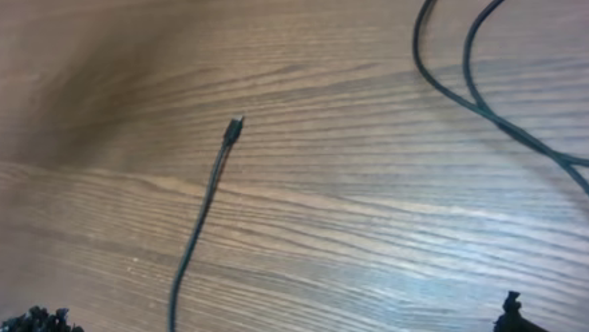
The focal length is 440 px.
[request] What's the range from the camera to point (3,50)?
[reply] Approximately 60.8 cm
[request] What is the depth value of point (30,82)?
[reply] Approximately 56.1 cm
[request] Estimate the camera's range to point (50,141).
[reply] Approximately 51.2 cm
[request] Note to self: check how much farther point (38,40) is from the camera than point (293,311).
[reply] Approximately 23.7 cm
